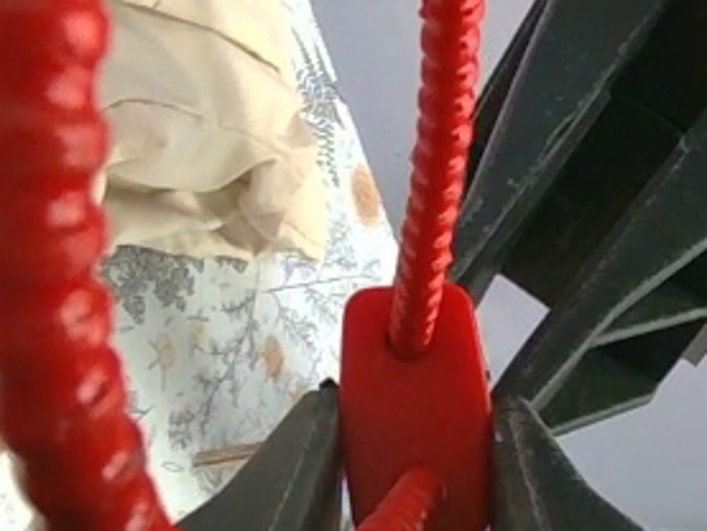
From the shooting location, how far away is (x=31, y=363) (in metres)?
0.058

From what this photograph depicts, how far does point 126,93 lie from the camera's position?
35.5cm

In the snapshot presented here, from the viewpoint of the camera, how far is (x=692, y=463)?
2.778 ft

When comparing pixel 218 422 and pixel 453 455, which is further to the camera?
pixel 218 422

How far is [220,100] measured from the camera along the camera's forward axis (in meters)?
0.425

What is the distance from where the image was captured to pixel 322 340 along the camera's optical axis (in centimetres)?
62.2

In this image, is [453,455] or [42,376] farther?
[453,455]

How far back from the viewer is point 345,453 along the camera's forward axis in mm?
133

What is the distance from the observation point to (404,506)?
0.383ft

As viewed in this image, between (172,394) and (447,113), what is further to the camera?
(172,394)

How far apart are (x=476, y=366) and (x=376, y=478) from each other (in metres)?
0.019

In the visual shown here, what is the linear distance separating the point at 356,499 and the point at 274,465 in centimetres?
1.9

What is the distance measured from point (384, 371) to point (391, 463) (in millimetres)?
12

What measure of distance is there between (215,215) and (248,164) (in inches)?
1.85

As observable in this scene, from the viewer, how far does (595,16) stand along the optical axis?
190 mm

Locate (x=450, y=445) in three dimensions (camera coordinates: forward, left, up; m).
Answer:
(0.134, -0.012, -0.022)

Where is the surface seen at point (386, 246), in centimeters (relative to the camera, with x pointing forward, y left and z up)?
(72.6, -2.3, 1.3)

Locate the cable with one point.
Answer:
(37, 162)
